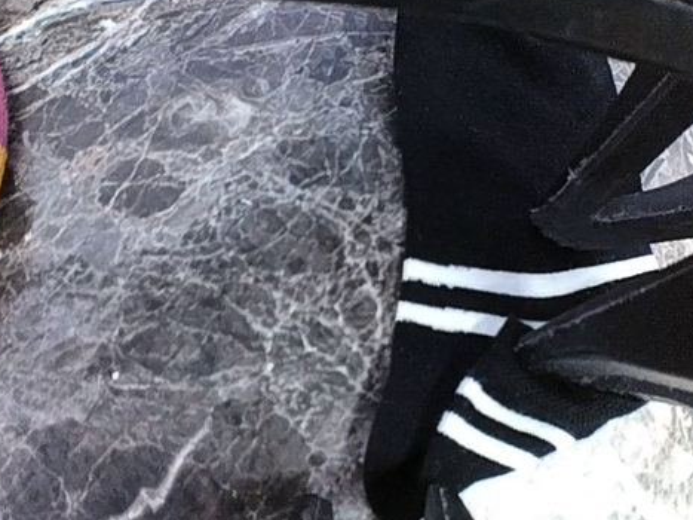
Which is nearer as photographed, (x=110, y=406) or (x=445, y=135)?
(x=110, y=406)

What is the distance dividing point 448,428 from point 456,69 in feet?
0.306

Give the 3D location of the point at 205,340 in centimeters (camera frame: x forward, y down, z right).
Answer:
(10.4, 1.7, -3.0)

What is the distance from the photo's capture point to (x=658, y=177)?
5.51 inches

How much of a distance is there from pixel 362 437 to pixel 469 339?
1.30 inches

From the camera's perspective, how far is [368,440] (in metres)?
0.104

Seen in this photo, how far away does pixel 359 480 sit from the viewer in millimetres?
102

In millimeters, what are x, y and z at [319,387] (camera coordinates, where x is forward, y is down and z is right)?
(106, 27, -6)

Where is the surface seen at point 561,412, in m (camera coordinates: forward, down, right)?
(0.114, 0.038, 0.052)

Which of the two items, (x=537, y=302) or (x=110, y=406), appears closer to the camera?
(x=110, y=406)

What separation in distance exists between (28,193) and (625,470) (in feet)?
0.539

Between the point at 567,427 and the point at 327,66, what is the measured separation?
0.110 meters

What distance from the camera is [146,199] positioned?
109 mm

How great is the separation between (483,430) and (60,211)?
109 millimetres

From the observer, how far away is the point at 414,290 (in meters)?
0.115

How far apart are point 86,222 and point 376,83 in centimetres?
7.9

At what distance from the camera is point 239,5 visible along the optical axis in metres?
0.127

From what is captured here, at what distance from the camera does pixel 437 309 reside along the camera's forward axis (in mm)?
114

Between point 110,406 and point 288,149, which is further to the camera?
point 288,149

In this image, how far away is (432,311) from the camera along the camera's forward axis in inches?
4.50

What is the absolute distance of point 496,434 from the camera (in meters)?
0.109
